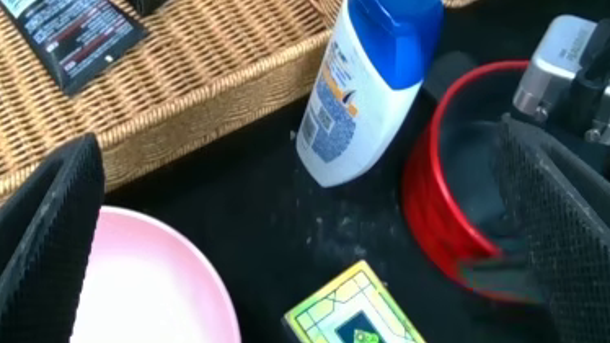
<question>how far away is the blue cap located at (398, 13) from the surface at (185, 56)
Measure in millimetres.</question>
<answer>205 mm</answer>
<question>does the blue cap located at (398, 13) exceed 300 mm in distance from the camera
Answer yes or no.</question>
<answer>no</answer>
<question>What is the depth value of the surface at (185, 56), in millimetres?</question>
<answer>384 mm</answer>
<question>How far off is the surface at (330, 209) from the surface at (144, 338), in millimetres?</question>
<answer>145 mm</answer>
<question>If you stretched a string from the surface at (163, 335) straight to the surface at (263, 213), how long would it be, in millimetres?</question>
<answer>101 mm</answer>
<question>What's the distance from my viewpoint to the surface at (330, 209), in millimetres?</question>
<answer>362 mm</answer>
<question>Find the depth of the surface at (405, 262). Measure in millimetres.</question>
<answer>356 mm</answer>
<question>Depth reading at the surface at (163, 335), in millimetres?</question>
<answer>299 mm</answer>
